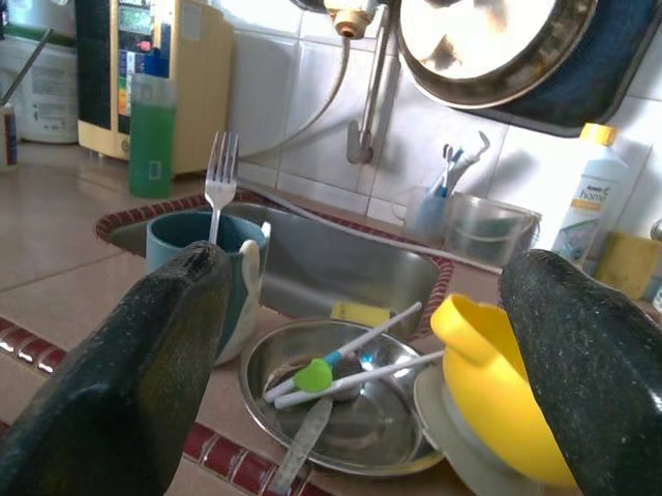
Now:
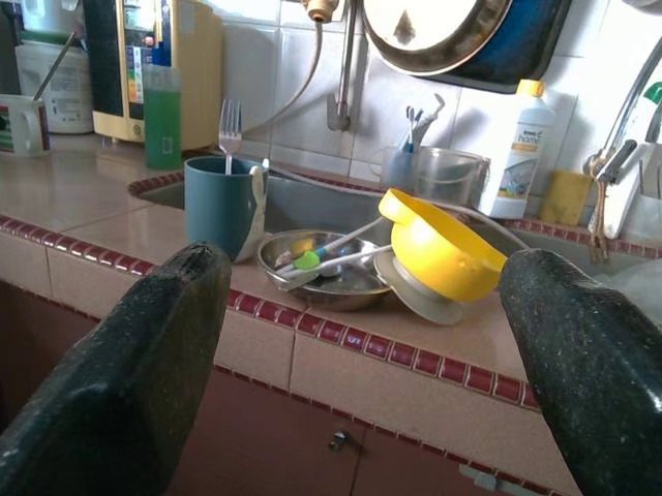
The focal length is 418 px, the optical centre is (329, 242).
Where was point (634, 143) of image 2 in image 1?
out of view
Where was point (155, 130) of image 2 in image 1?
[142, 152]
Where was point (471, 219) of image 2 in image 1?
hidden
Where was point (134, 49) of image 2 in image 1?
[128, 54]
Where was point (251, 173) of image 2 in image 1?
[243, 250]
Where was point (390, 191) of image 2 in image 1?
[449, 296]
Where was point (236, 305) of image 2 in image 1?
[204, 453]
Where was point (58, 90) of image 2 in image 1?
[41, 93]
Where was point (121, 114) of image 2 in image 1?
[108, 126]
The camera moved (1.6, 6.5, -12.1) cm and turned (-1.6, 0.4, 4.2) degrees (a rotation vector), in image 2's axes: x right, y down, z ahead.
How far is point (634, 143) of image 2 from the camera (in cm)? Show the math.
Match in image 1: out of view, so can't triangulate
Estimated depth: about 61.6 cm
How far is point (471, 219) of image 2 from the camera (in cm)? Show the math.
Match in image 1: hidden, so can't triangulate
Estimated depth: about 70.9 cm
